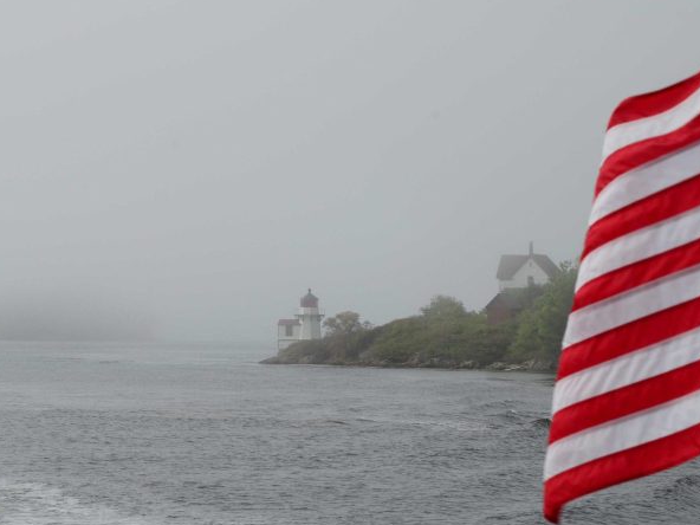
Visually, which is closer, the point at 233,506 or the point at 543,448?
the point at 233,506

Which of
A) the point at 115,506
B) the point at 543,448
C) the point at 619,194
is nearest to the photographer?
the point at 619,194

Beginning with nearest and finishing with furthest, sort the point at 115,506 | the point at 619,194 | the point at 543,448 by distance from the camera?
the point at 619,194 → the point at 115,506 → the point at 543,448

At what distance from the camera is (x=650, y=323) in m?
4.98

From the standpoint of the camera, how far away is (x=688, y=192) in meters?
4.88

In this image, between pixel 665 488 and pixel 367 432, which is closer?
pixel 665 488

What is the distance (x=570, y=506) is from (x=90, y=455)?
73.6ft

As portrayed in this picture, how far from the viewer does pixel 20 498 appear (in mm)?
34071

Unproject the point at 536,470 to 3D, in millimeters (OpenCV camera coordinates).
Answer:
(7118, 7932, 41296)

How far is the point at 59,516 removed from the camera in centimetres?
3071

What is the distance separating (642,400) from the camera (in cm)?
492

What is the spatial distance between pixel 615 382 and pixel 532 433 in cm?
5195

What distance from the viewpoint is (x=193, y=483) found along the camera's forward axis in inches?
1496

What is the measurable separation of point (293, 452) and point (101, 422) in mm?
19380

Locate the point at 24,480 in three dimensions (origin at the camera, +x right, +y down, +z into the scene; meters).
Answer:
(-11.41, 7.65, 38.42)

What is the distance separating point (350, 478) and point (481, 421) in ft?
79.4

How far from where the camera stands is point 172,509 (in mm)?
32105

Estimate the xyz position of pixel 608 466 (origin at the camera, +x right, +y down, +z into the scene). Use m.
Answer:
(1.17, 0.93, 4.90)

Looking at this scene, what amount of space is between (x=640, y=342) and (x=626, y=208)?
2.06 ft

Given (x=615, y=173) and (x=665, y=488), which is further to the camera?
(x=665, y=488)

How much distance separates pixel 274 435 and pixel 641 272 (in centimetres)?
5043

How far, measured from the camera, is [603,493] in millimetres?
35505

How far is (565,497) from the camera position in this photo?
4.93 meters
